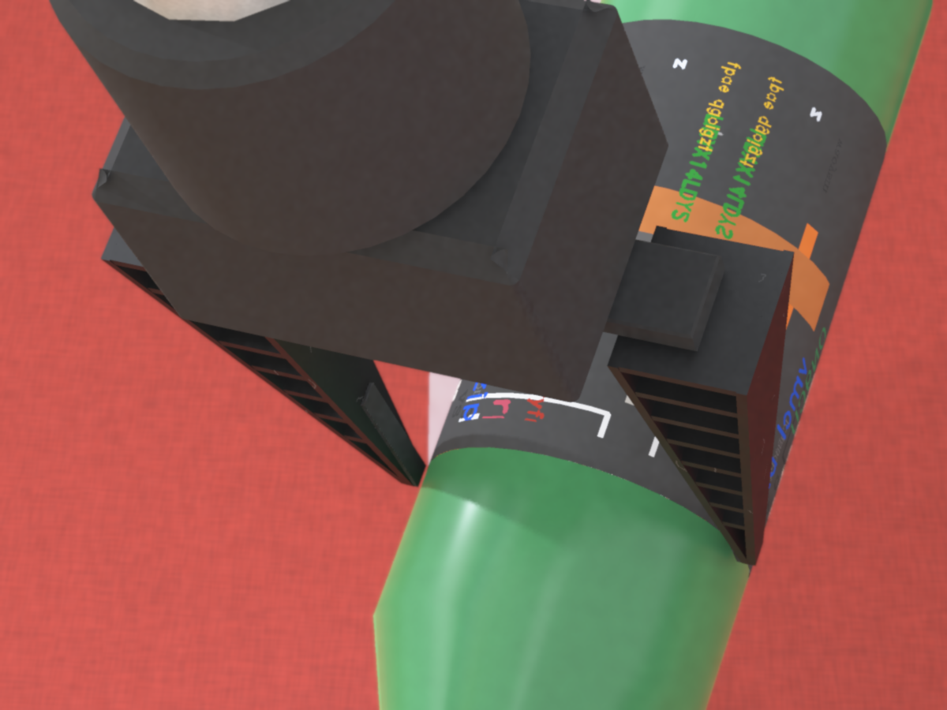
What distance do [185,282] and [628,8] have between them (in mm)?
191

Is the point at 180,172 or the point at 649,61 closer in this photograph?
the point at 180,172

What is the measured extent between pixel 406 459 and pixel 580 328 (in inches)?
6.07

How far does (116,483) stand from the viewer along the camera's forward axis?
1.867 m

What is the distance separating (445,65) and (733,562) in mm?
217

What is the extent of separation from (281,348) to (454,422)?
0.075 m

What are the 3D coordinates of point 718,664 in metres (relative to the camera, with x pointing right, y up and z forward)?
(0.054, -0.068, 0.651)

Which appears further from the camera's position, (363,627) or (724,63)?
(363,627)

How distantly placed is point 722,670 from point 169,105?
4.452ft

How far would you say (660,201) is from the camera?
2.155ft

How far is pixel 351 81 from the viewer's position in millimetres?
446

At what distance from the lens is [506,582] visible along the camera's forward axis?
2.052 ft

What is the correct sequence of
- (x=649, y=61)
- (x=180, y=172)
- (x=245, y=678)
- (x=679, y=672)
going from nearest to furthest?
(x=180, y=172)
(x=679, y=672)
(x=649, y=61)
(x=245, y=678)

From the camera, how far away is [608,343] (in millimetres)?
645

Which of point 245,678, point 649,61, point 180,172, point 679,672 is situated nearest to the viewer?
point 180,172

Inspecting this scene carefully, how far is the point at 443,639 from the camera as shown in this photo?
629 mm

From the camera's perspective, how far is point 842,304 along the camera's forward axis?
6.539 ft

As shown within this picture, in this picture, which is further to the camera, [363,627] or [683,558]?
[363,627]

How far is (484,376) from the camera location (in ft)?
1.724

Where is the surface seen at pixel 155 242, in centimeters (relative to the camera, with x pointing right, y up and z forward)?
(-5.6, 2.0, 52.0)

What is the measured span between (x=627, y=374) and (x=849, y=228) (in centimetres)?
15.5

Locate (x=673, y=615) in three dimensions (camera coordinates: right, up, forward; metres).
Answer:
(0.042, -0.055, 0.632)

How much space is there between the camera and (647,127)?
20.78 inches
